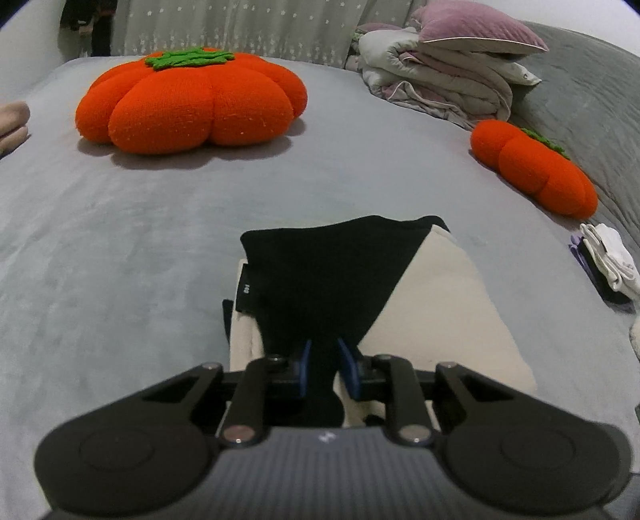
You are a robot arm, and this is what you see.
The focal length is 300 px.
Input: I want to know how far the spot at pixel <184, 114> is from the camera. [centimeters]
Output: The depth is 28 cm.
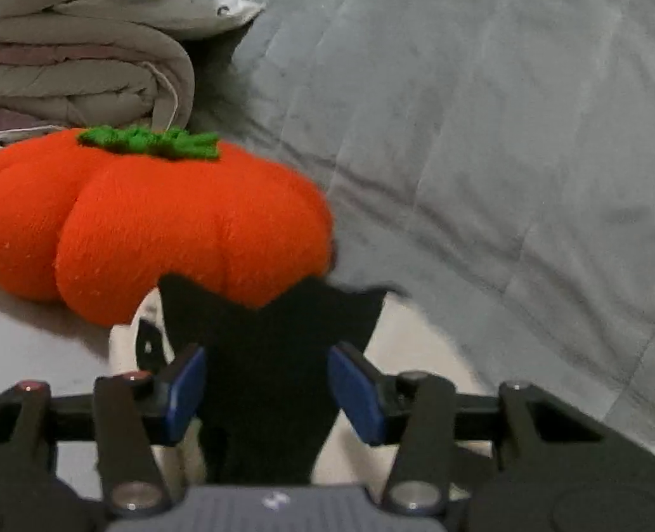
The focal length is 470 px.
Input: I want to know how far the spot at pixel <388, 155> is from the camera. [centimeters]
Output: The depth is 53 cm.
